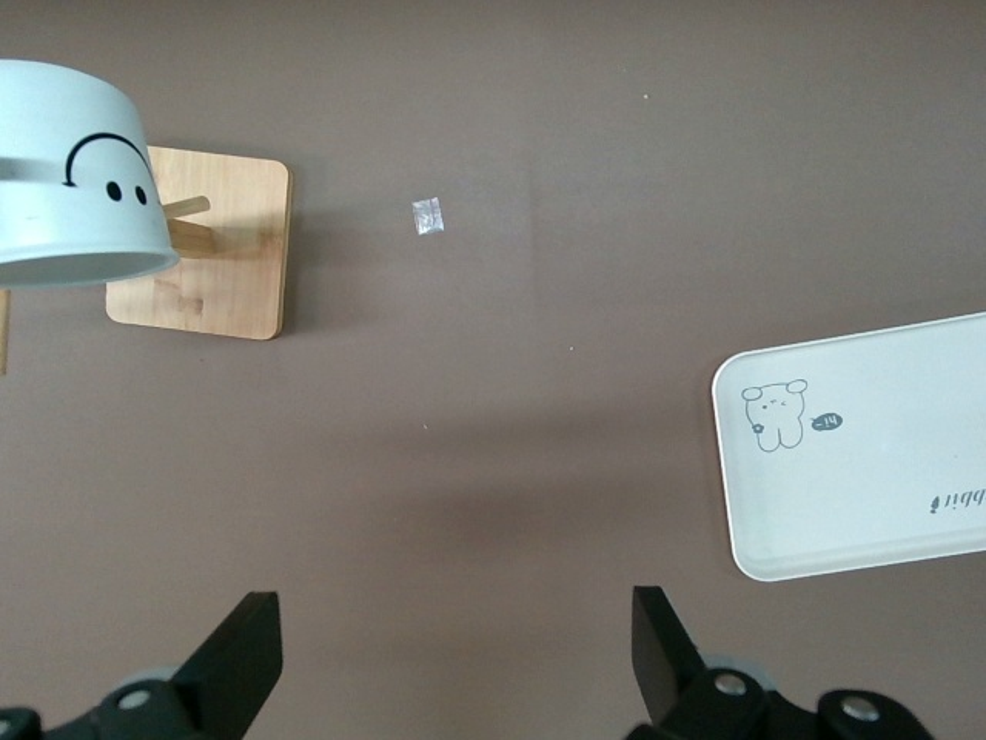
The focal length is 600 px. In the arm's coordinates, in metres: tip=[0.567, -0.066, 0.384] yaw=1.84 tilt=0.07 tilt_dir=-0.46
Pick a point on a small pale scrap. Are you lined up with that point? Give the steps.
Small pale scrap: pixel (429, 222)
Where the gripper would land: (507, 384)
Error right in the picture ≈ -0.066 m
Error up in the picture ≈ 0.147 m
Picture right, in the arm's axes = (cos(yaw), sin(yaw)) = (cos(1.84), sin(1.84)) = (-0.266, 0.964)
Picture up, in the arm's axes = (-sin(yaw), cos(yaw)) = (-0.964, -0.266)
Move = error right · picture right + error up · picture up = -0.066 · (-0.266, 0.964) + 0.147 · (-0.964, -0.266) = (-0.124, -0.103) m
Goal = tip + move = (0.567, -0.066) + (-0.124, -0.103) = (0.443, -0.169) m
Length of the move = √((-0.124)² + (-0.103)²) = 0.161 m
Lined up (within 0.02 m)? 0.161 ≥ 0.02, so no
